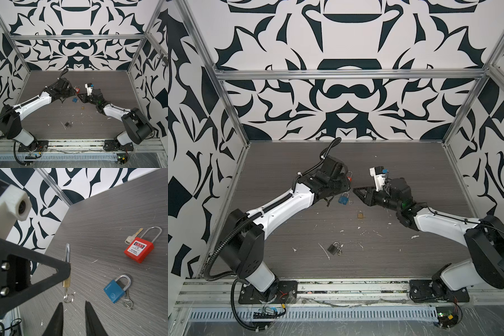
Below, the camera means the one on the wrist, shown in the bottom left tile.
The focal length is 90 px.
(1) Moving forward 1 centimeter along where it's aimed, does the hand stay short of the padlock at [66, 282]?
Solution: Yep
